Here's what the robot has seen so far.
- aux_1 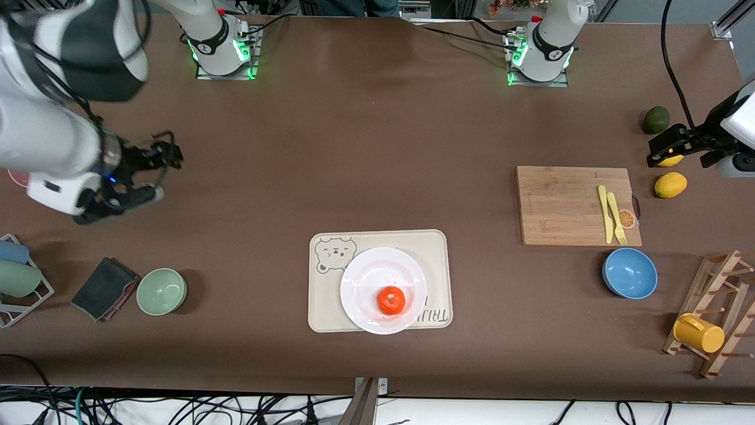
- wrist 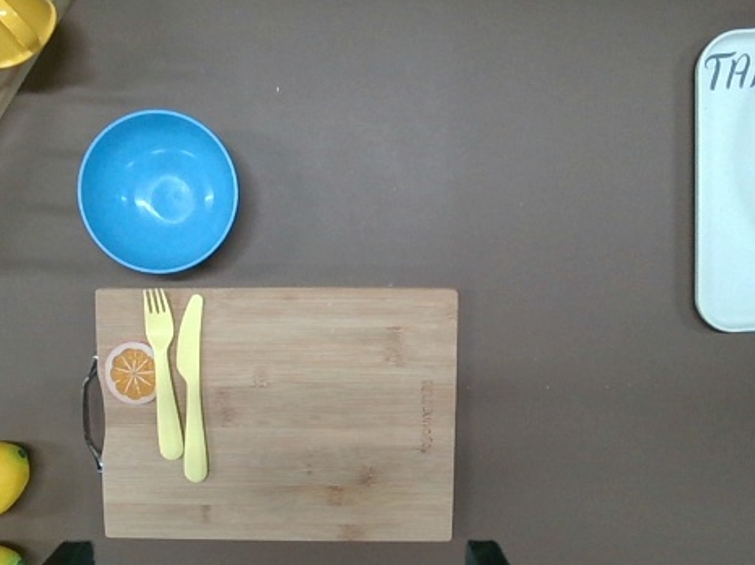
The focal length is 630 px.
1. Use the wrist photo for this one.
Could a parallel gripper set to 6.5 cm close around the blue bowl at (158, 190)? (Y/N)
N
